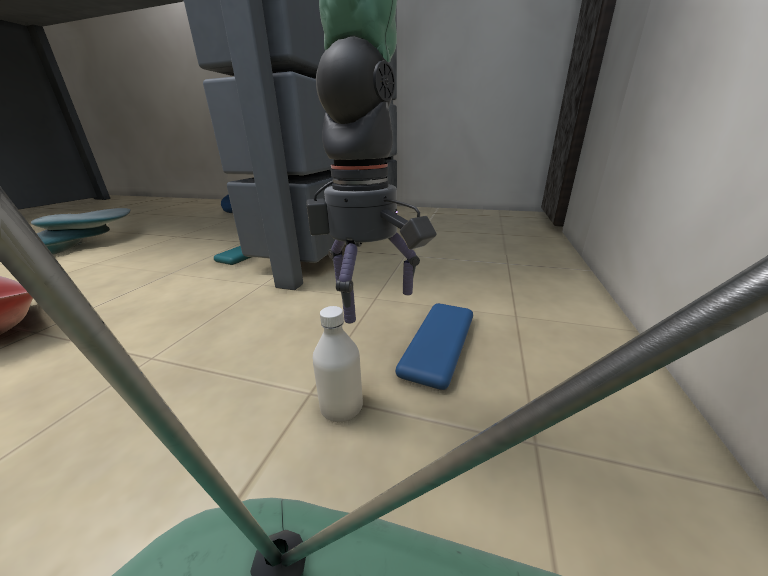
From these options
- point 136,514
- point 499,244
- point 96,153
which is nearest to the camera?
point 136,514

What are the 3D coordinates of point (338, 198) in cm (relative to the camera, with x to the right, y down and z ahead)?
(-4.8, -9.4, 32.6)

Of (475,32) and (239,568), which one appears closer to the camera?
(239,568)

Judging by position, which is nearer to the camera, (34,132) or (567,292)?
(567,292)

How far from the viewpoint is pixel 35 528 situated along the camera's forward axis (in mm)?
357

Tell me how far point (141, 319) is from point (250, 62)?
2.152 ft

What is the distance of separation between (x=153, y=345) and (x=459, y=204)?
165.1 centimetres

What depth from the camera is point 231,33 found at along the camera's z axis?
654 millimetres

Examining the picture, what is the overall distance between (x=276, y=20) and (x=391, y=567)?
93.0 cm

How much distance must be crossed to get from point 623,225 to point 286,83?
36.03 inches

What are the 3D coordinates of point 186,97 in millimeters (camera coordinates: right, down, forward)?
(-1324, -1277, 2080)

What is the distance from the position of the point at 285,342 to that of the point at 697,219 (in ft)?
2.643

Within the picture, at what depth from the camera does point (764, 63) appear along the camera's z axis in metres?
0.439

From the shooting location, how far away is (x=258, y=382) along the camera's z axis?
56.4 centimetres

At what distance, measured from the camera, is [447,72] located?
1606 mm

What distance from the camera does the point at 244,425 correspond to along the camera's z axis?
1.574 ft

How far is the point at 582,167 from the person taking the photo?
120.1 cm

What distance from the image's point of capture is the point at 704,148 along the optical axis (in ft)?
1.774

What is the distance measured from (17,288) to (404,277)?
832 mm

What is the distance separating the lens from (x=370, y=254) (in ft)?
3.842

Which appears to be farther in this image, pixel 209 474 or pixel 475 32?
pixel 475 32

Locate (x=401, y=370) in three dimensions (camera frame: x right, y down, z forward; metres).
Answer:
(0.031, 0.146, 0.549)

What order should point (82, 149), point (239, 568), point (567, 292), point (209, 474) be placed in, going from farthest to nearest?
1. point (82, 149)
2. point (567, 292)
3. point (239, 568)
4. point (209, 474)
